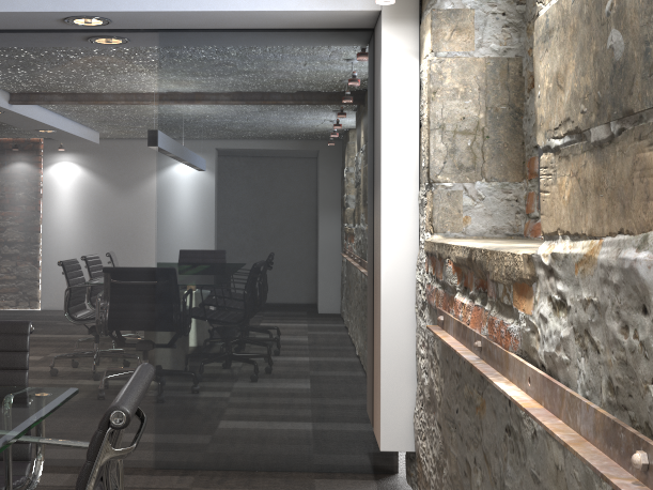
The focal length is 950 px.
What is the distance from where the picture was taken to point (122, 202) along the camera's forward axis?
170 inches

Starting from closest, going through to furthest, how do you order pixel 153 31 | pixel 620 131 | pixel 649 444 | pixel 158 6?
pixel 649 444
pixel 620 131
pixel 158 6
pixel 153 31

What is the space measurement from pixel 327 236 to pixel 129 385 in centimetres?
267

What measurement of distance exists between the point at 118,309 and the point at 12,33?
1.38m

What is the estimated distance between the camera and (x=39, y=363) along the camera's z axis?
4.33 metres

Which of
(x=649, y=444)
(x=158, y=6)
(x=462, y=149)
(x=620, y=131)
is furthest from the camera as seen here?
(x=158, y=6)

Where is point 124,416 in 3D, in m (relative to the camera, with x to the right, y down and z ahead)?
(-0.32, 0.27, 1.51)

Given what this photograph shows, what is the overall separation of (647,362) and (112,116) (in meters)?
3.37

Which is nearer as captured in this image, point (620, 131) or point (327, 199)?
point (620, 131)

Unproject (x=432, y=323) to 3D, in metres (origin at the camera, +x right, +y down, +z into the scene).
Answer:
(0.38, 0.28, 3.47)

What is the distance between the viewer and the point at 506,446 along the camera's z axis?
2.26m

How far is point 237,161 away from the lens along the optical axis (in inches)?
170

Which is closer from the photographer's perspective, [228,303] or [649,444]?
[649,444]

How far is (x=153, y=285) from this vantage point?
4.34m

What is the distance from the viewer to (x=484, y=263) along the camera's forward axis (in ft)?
8.00

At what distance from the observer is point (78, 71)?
430cm

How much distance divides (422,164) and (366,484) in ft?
4.68

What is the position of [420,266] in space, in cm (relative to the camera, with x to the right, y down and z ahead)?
(37, 9, 385)

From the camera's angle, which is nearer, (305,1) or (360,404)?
(305,1)

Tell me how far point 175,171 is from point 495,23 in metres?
1.58

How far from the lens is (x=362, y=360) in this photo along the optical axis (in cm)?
435

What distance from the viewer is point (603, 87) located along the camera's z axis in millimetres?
1539

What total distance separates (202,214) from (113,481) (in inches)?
95.7
